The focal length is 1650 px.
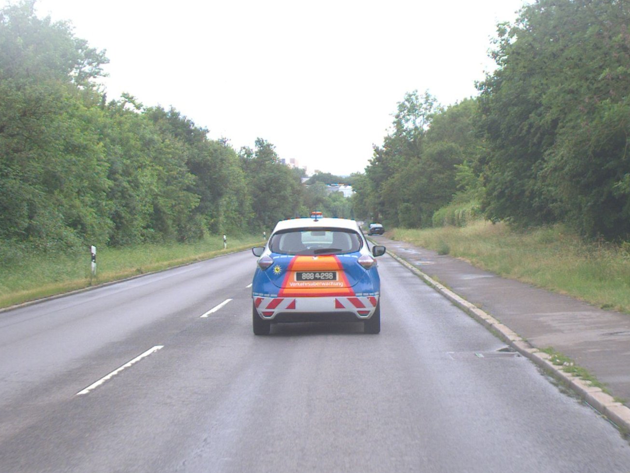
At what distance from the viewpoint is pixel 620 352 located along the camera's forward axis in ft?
56.4

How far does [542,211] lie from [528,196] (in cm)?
107

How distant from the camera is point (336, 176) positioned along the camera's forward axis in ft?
68.1

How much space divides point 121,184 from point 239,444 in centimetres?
6602

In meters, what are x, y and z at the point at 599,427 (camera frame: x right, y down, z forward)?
(2.07, 1.38, 12.00)

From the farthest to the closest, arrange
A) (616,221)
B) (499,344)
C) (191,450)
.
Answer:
(616,221) > (499,344) > (191,450)

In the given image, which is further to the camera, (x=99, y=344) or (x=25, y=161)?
(x=25, y=161)

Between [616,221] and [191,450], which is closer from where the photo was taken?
[191,450]

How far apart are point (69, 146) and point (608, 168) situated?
19663mm

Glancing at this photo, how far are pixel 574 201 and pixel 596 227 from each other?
7.46m

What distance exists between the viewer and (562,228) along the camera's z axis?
61.8 metres

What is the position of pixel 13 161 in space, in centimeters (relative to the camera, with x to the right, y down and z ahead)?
(-1002, -248, 5487)

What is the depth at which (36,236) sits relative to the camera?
2260 inches

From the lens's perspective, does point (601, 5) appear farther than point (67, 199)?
No

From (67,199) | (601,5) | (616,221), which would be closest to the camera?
(601,5)

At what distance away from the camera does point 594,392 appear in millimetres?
13880

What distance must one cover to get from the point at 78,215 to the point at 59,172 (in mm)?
10824

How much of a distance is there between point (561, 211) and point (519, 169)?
2766 millimetres

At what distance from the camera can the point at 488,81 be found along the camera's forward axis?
67762 millimetres

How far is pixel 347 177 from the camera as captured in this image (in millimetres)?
20722

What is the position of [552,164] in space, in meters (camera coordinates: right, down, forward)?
(8.99, -2.72, 62.48)

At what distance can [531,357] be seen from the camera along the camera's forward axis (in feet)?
60.3

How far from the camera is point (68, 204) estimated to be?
5773cm
